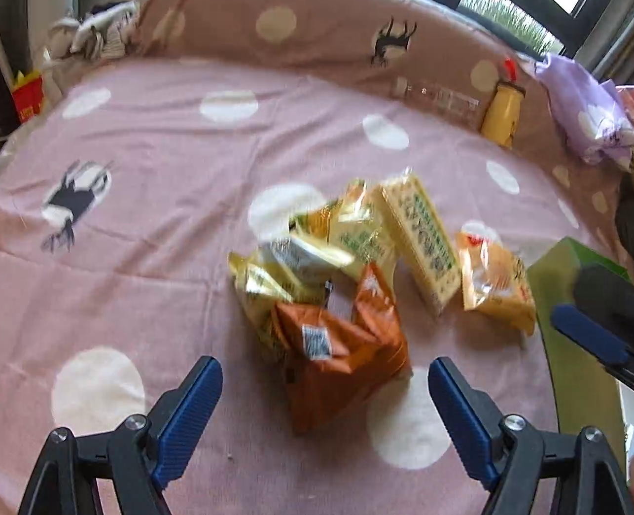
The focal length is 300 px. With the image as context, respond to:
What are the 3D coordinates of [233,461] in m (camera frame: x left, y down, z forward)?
(0.047, 0.110, 0.133)

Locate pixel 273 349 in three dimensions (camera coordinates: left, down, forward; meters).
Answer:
(0.026, 0.054, 0.170)

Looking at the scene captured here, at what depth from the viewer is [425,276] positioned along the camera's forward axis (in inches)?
8.00

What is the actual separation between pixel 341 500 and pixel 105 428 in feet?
0.470

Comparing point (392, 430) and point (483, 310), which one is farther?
point (483, 310)

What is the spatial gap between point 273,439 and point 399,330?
9.3 cm

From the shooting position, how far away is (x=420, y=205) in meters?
0.223

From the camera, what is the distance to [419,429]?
165 millimetres

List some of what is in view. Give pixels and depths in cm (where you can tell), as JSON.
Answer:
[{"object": "pink dotted bedspread", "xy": [141, 165], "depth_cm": 23.2}, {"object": "yellow bottle", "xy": [500, 110], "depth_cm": 45.5}, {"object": "brown pillow", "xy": [279, 21], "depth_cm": 39.8}, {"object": "orange bag", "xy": [343, 358], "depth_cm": 13.5}, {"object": "long pale yellow box", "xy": [418, 243], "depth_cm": 20.7}, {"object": "green-edged box", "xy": [569, 347]}]

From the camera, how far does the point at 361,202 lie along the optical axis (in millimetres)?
222

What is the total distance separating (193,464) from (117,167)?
247 millimetres

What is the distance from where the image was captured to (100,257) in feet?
0.581

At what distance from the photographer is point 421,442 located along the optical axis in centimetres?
16.0

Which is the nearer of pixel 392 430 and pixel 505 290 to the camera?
pixel 392 430

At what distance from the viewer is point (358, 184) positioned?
0.777 ft

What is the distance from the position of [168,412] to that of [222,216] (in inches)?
6.76

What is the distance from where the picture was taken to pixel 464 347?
210mm

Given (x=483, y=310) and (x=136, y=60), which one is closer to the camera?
(x=483, y=310)
